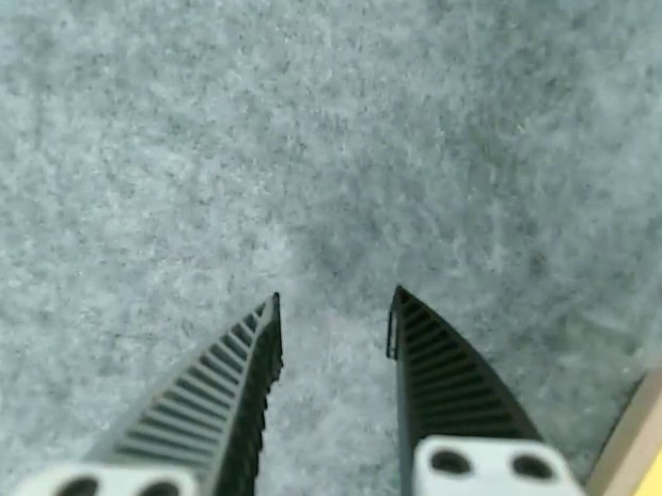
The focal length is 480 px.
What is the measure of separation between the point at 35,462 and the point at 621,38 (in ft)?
0.732

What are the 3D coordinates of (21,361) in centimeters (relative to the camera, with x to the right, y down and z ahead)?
(-9.5, 3.5, 14.9)

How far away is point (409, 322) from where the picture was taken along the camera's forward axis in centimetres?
11.5

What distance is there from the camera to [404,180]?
14.4 centimetres

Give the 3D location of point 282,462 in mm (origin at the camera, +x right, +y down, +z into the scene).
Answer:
(-16, 71, 160)

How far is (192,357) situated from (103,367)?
0.216ft

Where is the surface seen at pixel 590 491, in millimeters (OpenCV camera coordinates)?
(92, 86, 170)

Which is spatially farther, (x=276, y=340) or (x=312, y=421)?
(x=312, y=421)

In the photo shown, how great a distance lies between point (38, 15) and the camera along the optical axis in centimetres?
12.8

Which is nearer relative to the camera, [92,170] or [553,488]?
[553,488]

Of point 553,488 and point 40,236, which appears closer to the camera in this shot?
point 553,488

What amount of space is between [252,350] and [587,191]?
11.3cm

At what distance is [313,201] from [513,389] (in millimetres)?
91

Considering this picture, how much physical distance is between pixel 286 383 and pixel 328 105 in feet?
0.285

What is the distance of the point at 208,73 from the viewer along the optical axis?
5.27 inches

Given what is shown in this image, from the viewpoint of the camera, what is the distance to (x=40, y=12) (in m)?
0.128

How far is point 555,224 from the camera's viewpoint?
0.493ft

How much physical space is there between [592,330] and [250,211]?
0.383 feet

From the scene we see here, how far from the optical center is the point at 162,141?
0.136 m

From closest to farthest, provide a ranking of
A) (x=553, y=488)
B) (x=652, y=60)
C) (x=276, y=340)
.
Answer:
(x=553, y=488) → (x=276, y=340) → (x=652, y=60)

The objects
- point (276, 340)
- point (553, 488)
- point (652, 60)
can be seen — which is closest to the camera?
point (553, 488)

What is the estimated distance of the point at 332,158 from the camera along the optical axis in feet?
0.464

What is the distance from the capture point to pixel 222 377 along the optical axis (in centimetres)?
9.7
